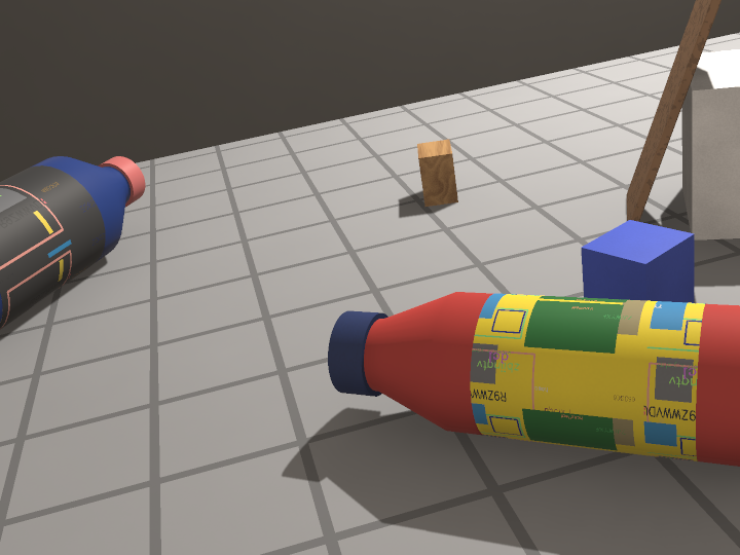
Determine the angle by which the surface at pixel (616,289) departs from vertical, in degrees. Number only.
0
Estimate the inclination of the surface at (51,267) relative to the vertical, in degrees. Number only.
15
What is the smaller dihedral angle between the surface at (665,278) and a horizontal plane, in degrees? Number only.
90
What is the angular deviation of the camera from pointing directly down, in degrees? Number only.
65
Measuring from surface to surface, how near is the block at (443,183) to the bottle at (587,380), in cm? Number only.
19
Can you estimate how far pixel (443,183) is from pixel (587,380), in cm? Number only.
26
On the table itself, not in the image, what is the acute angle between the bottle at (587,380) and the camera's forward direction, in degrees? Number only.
62
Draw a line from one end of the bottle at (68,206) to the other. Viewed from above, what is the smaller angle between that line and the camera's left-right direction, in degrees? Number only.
69
